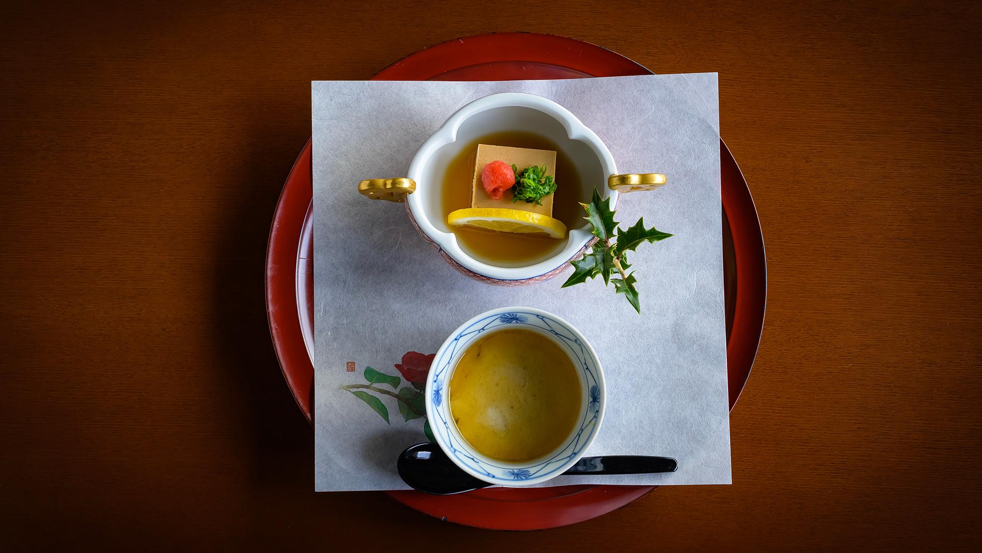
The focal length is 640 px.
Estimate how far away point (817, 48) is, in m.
0.391
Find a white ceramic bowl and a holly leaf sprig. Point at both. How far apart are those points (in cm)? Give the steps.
White ceramic bowl: at (498, 122), depth ~ 32.8 cm
Holly leaf sprig: at (612, 250), depth ~ 29.0 cm
Difference in the image plane ~ 8.5 cm
Depth difference = 32.8 - 29.0 = 3.8 cm
Straight-line distance = sqrt(difference in the image plane**2 + depth difference**2) = sqrt(8.5**2 + 3.8**2) = 9.3 cm
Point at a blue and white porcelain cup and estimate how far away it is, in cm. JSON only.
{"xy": [585, 397], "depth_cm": 31.4}
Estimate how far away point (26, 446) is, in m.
0.396
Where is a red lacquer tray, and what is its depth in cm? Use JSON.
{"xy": [505, 68], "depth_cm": 35.0}
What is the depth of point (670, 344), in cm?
33.3
